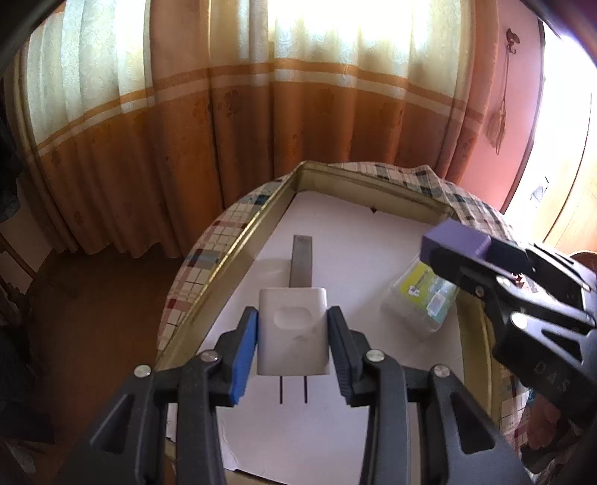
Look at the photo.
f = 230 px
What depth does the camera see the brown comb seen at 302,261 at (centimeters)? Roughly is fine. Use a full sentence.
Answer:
The range from the camera to the brown comb seen at 302,261 is 17 centimeters.
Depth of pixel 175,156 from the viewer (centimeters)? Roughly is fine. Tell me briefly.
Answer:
The distance from the camera to pixel 175,156 is 51 centimeters.
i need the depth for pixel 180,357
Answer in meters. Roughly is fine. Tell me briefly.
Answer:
Pixel 180,357 appears at a camera distance of 0.11 meters.
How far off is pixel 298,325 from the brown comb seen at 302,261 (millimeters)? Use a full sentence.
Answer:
A straight line from the brown comb seen at 302,261 to pixel 298,325 would be 68 millimeters long.
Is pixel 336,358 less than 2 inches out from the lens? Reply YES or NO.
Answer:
NO
